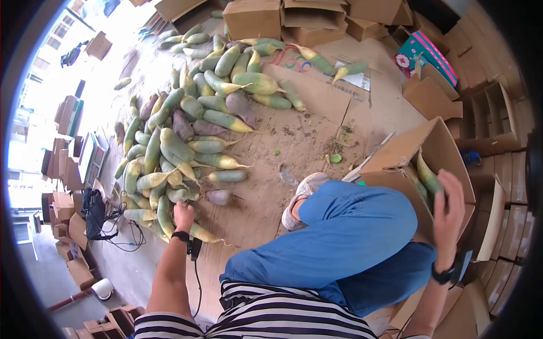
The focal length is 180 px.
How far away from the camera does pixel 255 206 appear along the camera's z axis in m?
0.691

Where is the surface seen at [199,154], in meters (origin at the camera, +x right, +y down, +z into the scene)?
(-0.308, -0.072, 0.673)

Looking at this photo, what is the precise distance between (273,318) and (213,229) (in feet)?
1.869

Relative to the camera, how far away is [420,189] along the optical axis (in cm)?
43.2

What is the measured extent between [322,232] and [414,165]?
1.525 feet

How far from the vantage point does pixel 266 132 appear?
0.709 meters

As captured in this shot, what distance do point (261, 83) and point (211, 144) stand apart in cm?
30.3

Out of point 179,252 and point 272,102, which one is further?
point 272,102

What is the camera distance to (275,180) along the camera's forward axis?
2.287 ft

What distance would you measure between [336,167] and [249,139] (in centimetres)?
37.9

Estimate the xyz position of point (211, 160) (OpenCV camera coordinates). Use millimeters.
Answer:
(-251, -46, 669)

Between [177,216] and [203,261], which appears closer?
[177,216]

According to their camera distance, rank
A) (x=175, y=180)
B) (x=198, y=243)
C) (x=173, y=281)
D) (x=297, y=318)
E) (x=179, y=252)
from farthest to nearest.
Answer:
(x=175, y=180) > (x=198, y=243) > (x=179, y=252) > (x=173, y=281) > (x=297, y=318)

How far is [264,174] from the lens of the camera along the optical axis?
69.6cm

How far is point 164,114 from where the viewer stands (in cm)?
56.0

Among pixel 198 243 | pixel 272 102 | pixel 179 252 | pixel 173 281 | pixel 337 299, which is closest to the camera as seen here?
pixel 173 281

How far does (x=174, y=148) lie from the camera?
583 mm

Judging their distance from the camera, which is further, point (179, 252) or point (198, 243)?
point (198, 243)

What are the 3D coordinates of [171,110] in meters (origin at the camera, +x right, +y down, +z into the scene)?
(-0.474, -0.287, 0.674)

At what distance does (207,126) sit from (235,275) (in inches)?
22.15

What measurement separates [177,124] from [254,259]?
580 millimetres

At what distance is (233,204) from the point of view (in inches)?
27.08

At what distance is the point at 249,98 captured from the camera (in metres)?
0.710
